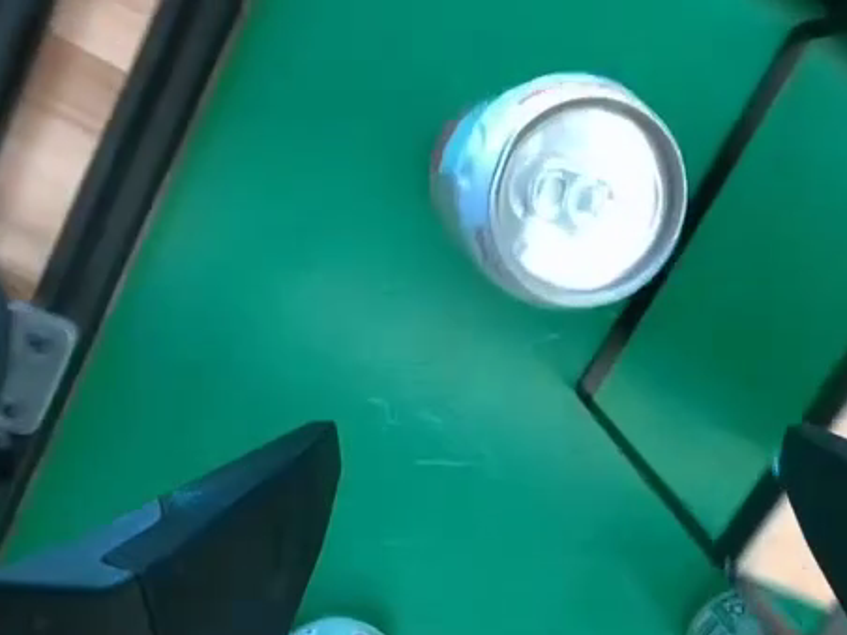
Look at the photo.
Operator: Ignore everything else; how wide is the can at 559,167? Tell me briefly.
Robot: The can at 559,167 is approximately 2.4 in in width.
